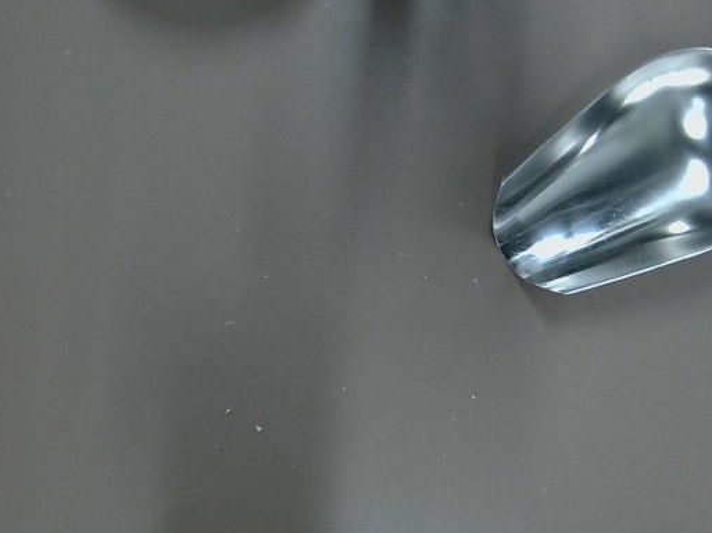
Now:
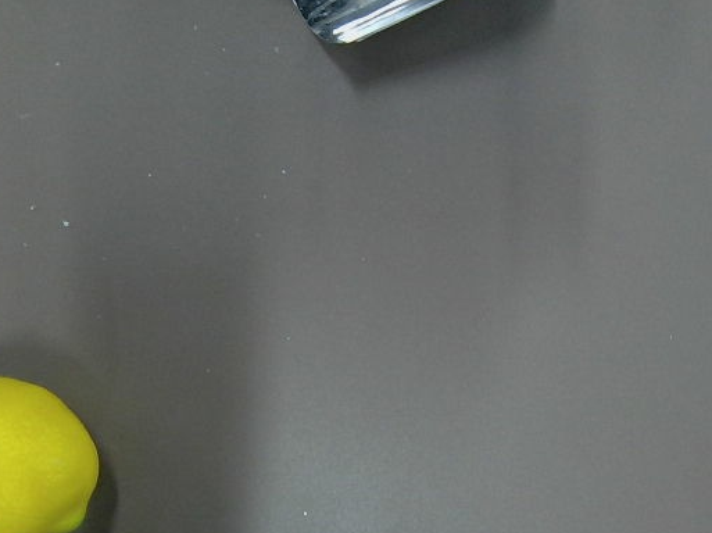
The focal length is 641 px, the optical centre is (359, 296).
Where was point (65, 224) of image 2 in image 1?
[258, 428]
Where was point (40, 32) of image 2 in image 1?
[252, 245]
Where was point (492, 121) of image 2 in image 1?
[676, 367]
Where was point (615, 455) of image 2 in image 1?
out of view
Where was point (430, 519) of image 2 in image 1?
out of view
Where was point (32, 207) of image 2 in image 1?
[226, 409]
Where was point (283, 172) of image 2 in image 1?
[473, 398]
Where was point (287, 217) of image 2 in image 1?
[473, 441]
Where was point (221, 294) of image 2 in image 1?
[402, 511]
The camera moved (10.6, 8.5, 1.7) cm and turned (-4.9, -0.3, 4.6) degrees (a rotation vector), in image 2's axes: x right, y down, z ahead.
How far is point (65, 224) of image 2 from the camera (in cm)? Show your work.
In image 1: (258, 428)
Lens distortion: small
Without the rotation = (258, 428) rotated by (4.9, 0.3, -4.6) degrees = (271, 379)
Shift in x = 271 - 65 = 206 px
Pixels from centre = 271 - 359 = -88 px
Depth = (focal length · move right - pixels from centre · move ahead) / shift = (641 · 10.6 - (-88) · 1.7) / 206 = (6794.6 - (-149.6)) / 206 = 6944.2 / 206 = 33.7 cm
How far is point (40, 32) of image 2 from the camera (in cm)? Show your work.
In image 1: (252, 245)
Lens distortion: small
Without the rotation = (252, 245) rotated by (4.9, 0.3, -4.6) degrees = (248, 198)
Shift in x = 248 - 40 = 208 px
Pixels from centre = 248 - 359 = -111 px
Depth = (focal length · move right - pixels from centre · move ahead) / shift = (641 · 10.6 - (-111) · 1.7) / 208 = (6794.6 - (-188.7)) / 208 = 6983.3 / 208 = 33.6 cm
